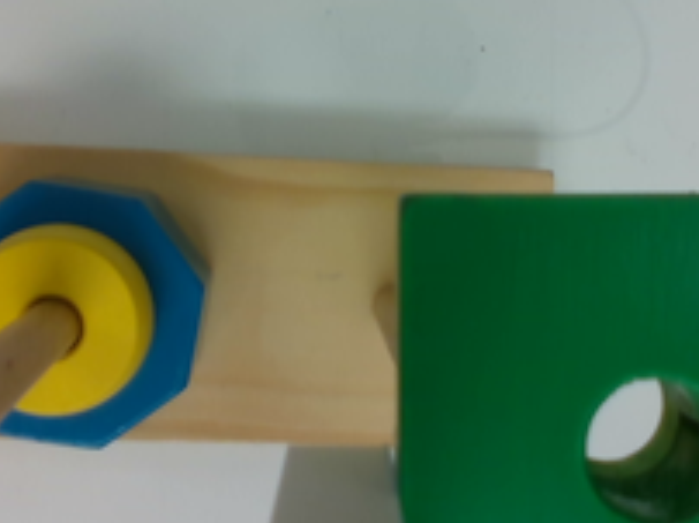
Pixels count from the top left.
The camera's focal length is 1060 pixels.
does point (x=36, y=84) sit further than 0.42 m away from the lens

No.

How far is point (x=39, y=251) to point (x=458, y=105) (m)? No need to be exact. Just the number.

0.14

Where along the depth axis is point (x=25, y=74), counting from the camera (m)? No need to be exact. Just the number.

0.33

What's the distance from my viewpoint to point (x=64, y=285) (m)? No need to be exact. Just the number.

0.27

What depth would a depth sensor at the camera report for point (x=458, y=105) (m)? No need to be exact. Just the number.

0.34

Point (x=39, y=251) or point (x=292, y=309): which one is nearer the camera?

point (x=39, y=251)

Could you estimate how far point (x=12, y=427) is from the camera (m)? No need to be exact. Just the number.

0.29

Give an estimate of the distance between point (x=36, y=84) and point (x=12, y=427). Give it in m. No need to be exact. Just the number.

0.11

